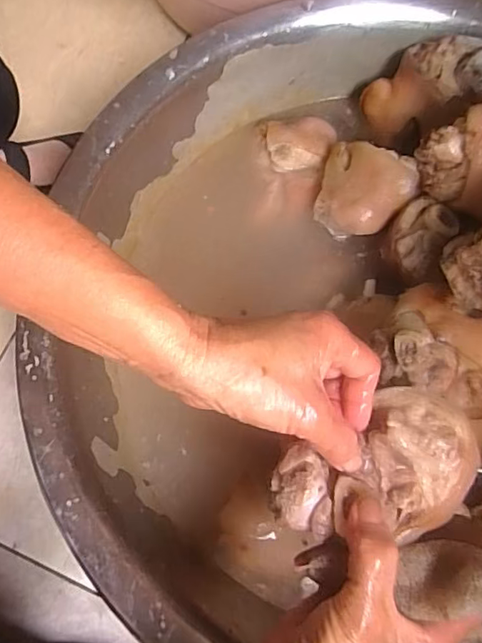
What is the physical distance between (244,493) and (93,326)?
0.236 metres

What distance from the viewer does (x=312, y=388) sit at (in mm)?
252

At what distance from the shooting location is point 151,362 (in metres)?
0.237

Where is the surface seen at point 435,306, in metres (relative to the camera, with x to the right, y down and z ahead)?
(0.128, -0.010, 0.357)

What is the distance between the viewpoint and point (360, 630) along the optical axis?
24.1 centimetres

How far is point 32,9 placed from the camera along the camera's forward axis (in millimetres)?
664

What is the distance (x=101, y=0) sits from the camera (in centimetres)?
64.8

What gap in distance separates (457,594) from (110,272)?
0.211 m

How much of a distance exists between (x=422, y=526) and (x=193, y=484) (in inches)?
7.42

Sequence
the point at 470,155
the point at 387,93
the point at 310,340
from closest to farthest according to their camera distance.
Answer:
the point at 310,340 < the point at 470,155 < the point at 387,93

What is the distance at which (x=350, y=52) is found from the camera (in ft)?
1.544

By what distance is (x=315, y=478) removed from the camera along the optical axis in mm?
276

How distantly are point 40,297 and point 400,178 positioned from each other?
0.297 meters

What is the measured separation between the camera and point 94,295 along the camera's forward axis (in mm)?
227

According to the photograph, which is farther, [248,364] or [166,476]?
[166,476]

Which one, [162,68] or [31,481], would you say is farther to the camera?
[31,481]

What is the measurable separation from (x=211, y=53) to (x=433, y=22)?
192 mm

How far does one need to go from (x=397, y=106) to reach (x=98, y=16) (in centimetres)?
41.1

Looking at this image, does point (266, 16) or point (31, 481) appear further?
point (31, 481)

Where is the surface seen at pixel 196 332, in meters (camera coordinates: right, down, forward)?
(-0.020, 0.004, 0.241)

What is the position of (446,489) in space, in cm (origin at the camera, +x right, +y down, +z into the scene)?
(10.4, 8.4, 27.9)

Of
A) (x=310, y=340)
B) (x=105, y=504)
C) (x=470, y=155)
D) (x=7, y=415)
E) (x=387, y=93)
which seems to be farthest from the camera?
(x=7, y=415)

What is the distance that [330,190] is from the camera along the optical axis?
45.3cm
